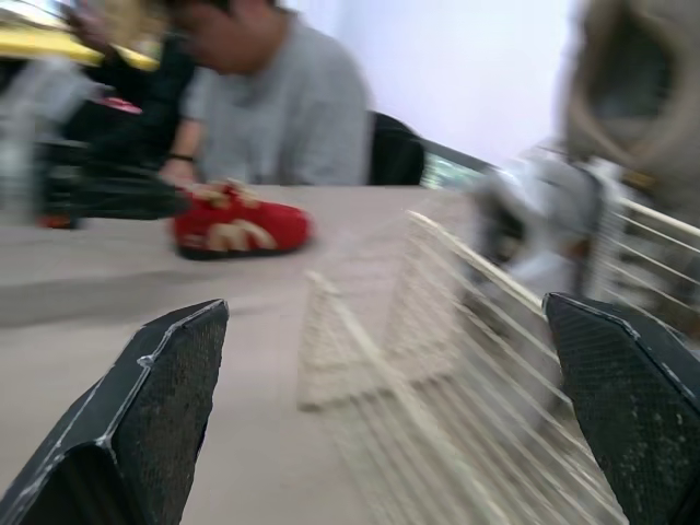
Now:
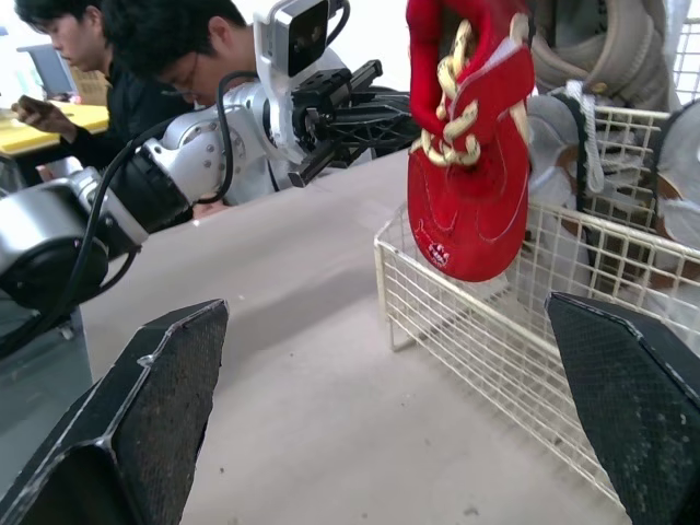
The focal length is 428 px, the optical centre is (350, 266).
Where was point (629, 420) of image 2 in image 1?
on the gripper
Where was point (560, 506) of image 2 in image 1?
out of view
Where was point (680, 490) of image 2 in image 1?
on the gripper
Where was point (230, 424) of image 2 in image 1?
hidden
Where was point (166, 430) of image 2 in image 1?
on the gripper
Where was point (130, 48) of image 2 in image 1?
out of view
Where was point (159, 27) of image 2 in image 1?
out of view
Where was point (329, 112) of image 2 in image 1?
moved
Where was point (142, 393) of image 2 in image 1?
on the gripper
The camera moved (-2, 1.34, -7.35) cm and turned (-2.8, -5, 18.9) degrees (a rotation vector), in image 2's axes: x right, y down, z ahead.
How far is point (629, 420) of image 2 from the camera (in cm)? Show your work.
Same point in image 1: it moves with the camera, so can't triangulate
Depth ≈ 7.1 cm
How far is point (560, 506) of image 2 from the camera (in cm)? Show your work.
Same point in image 1: out of view, so can't triangulate
Depth ≈ 23.7 cm
